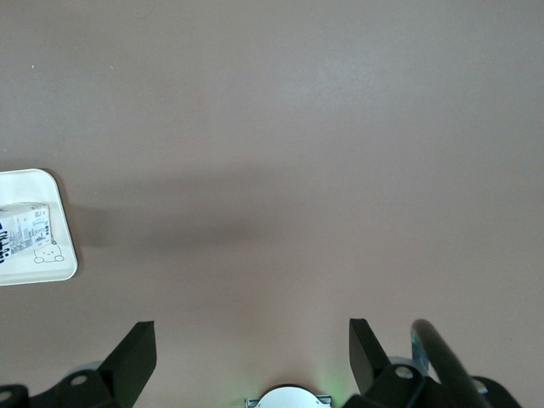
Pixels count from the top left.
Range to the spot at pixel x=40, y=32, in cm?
53.8 centimeters
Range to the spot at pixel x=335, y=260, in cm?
62.6 centimeters
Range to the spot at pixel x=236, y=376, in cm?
69.8 centimeters
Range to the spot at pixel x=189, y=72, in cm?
54.8 centimeters
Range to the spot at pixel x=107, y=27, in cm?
53.4 centimeters
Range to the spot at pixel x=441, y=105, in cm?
55.1 centimeters
